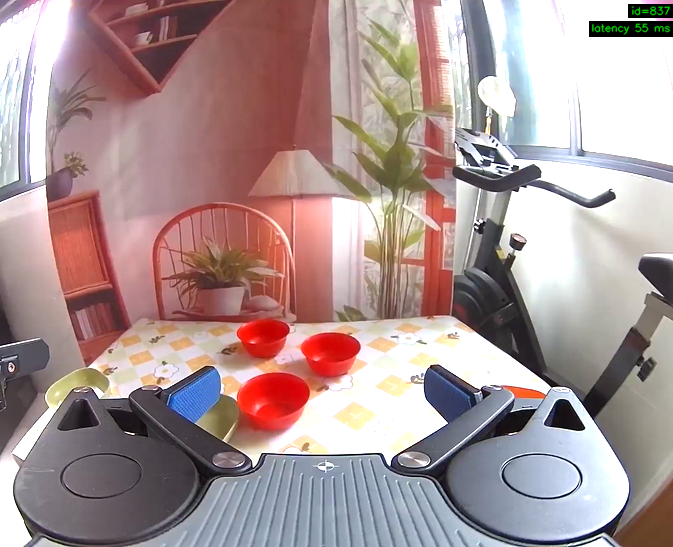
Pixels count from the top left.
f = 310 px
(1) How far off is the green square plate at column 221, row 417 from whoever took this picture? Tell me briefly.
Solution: It's 47.5 cm away.
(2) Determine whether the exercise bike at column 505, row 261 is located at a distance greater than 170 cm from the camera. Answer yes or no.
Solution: No
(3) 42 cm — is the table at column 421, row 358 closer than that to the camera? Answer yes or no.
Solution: No
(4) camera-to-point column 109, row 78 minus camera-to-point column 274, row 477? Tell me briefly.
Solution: Estimated 51.4 cm.
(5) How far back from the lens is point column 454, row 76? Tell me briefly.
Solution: The camera is 112.7 cm from point column 454, row 76.
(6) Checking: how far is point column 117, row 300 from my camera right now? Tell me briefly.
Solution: Estimated at 83.4 cm.
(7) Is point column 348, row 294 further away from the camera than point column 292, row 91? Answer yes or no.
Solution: Yes
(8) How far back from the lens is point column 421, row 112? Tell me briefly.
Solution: It's roughly 78.0 cm from the lens.
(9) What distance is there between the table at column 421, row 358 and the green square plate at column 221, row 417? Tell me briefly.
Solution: Around 42.3 cm, point to point.
